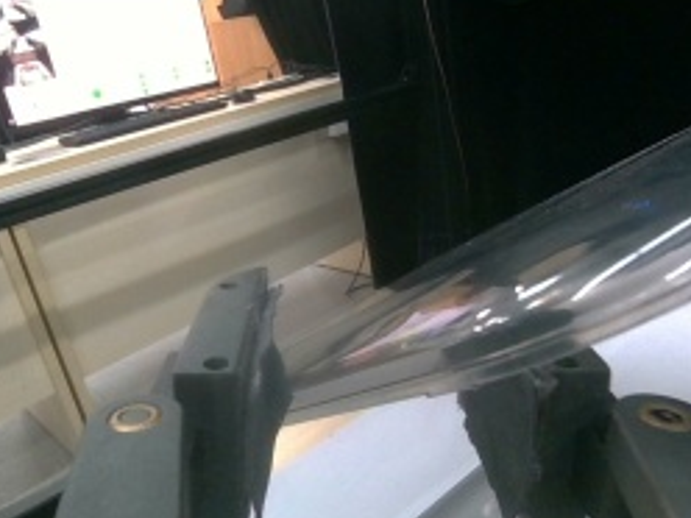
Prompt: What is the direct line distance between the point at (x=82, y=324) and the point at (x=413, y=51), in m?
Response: 0.97

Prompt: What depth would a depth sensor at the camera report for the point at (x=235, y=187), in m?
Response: 1.55

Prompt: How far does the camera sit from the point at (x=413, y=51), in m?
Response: 1.37

